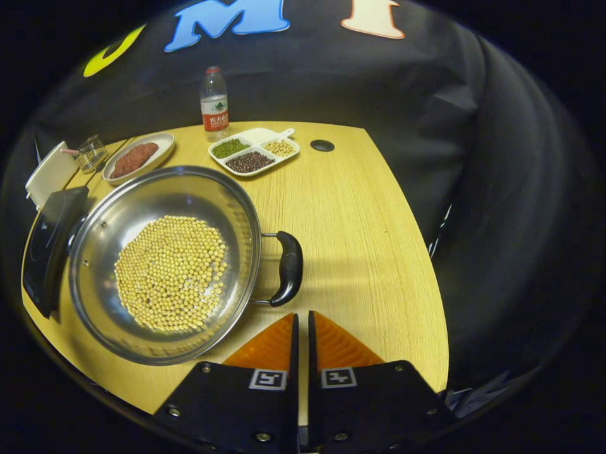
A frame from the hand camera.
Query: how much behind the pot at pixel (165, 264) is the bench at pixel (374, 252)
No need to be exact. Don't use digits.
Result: Fifty millimetres
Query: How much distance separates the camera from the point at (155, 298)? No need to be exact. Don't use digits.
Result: One hundred eighty-two millimetres
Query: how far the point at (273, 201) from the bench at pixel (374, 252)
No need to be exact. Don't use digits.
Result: One hundred seventy-two millimetres
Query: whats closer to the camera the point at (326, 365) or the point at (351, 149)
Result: The point at (326, 365)
